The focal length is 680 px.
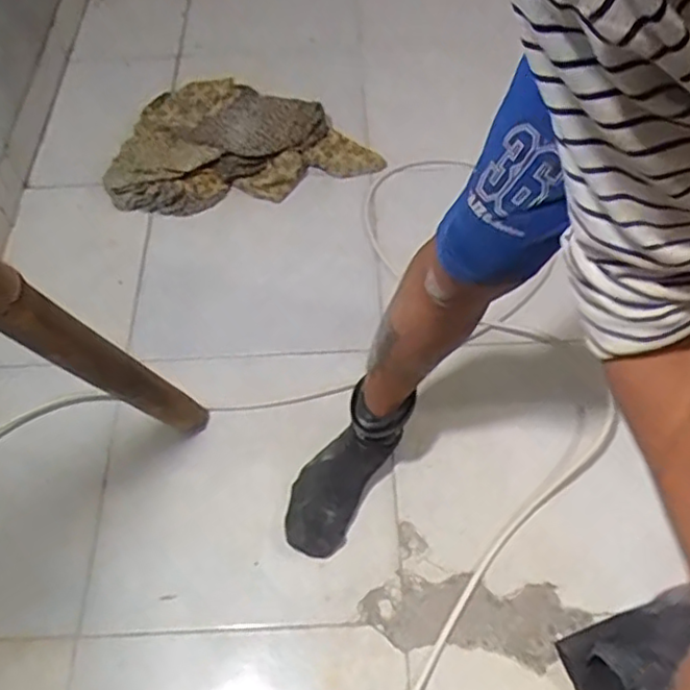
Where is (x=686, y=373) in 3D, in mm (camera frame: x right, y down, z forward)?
(200, 17, 400)

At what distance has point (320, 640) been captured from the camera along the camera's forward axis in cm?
83.5

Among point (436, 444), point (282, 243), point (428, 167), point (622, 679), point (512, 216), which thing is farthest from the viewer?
point (428, 167)

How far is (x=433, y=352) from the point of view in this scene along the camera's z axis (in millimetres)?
711

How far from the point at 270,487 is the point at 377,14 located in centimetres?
113.8

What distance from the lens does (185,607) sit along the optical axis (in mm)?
858

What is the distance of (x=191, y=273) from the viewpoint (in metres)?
1.15

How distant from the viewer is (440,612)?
0.85 metres

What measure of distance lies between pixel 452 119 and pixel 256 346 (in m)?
0.77

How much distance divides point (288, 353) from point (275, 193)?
349 millimetres

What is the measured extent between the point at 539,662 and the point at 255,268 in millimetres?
707

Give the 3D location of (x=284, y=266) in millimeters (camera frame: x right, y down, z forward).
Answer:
(-101, -131, 1138)

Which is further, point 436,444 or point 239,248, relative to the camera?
point 239,248

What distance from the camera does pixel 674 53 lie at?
239mm

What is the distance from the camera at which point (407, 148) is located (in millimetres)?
1416

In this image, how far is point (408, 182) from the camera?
127.7 cm

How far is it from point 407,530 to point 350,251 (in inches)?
19.41

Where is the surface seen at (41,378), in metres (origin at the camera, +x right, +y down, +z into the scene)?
(-0.482, 0.054, 1.084)

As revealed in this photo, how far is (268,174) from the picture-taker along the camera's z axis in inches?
49.27

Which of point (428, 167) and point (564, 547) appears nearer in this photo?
point (564, 547)

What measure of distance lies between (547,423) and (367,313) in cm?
33.4

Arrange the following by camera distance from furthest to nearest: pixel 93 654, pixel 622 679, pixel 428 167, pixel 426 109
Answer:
1. pixel 426 109
2. pixel 428 167
3. pixel 93 654
4. pixel 622 679

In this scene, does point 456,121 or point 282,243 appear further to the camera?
point 456,121
